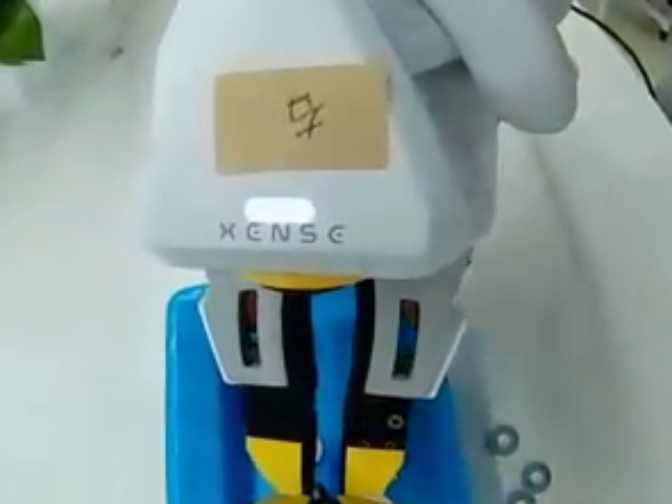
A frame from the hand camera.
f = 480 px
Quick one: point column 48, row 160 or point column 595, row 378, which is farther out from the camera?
point column 48, row 160
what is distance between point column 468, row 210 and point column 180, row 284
24.1 cm
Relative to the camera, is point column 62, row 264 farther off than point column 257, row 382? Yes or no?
yes
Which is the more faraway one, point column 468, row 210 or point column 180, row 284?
point column 180, row 284
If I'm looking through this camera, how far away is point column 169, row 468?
17.6 cm
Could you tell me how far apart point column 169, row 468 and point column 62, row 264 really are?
20.2 cm
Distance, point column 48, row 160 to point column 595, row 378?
45.2 cm
